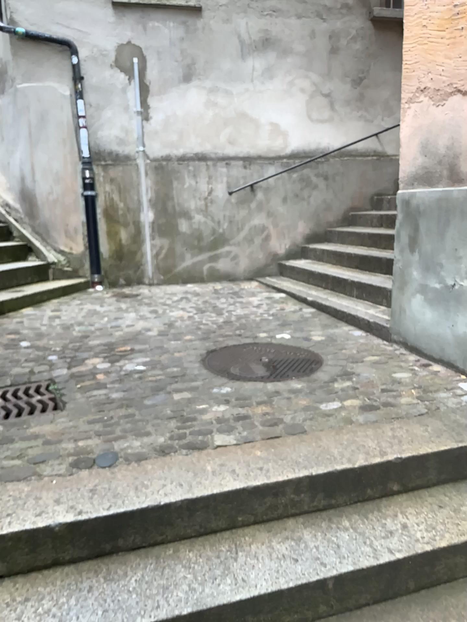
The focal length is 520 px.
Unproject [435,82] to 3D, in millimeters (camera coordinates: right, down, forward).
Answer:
(1084, -1185, 2799)

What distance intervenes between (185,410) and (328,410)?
661mm

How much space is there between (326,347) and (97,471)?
1846 millimetres

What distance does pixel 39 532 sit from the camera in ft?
5.24

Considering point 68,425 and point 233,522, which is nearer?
point 233,522

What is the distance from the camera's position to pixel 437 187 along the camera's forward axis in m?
2.87

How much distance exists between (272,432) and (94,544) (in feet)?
2.75

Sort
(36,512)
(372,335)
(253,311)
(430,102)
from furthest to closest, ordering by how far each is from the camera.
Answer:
(253,311)
(372,335)
(430,102)
(36,512)

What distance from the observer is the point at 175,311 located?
173 inches

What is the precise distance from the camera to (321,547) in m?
1.71

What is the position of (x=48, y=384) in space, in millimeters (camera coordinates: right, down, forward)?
(-1004, 436, 2861)

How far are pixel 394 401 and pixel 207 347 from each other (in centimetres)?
134

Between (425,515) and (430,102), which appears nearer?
(425,515)

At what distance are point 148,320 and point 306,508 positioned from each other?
2.50 meters

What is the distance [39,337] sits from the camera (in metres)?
3.70

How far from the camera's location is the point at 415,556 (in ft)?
5.52

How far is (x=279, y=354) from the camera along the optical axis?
127 inches

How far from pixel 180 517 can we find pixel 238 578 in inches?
10.8

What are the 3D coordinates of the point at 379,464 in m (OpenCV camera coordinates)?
(0.54, 0.59, 1.94)

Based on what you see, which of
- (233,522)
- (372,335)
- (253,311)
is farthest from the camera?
(253,311)

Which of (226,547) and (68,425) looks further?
(68,425)

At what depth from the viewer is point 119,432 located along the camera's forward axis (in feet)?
7.24

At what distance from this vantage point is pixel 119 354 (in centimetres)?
332
